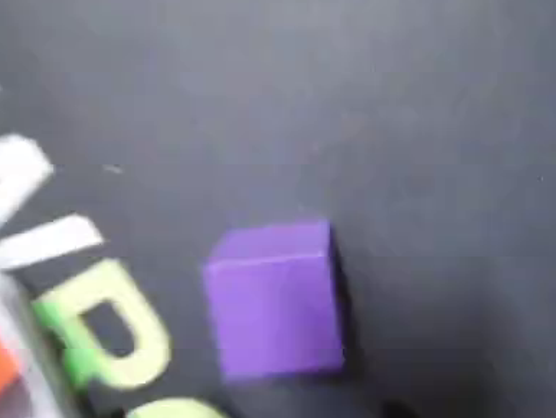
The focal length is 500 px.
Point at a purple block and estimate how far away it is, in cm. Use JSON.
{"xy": [268, 276], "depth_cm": 9.1}
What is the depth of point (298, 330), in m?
0.094
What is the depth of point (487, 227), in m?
0.112
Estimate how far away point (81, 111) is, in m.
0.108
